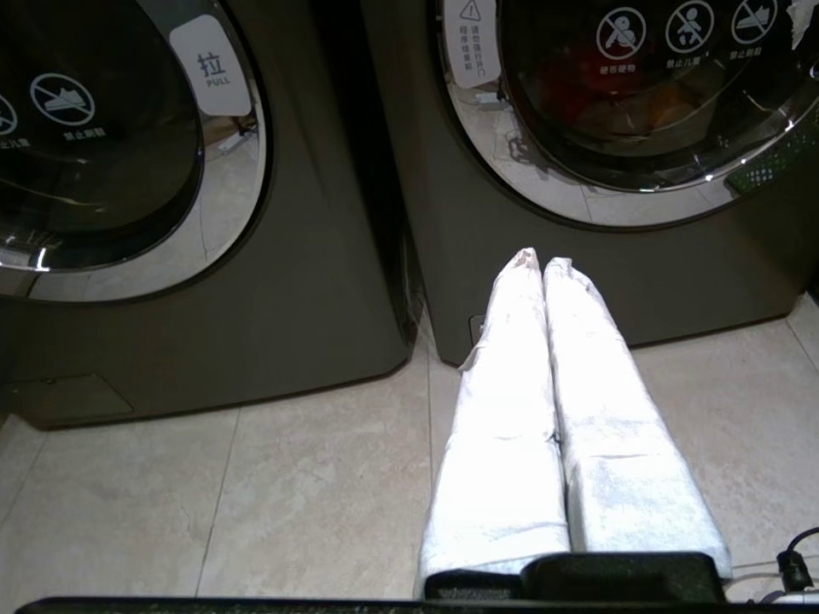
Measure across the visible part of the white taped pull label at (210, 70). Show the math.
Real size ≈ 5.4 cm
Edges: (189, 80), (236, 59)
Size in pixels = √((236 - 189)² + (80 - 59)²) = 51 px
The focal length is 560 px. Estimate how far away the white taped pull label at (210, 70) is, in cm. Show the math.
Distance from the camera = focal length × real size / size in pixels = 560 × 5.4 / 51 = 59.3 cm
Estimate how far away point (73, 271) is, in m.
0.733
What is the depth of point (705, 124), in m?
0.713
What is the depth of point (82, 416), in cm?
98.6
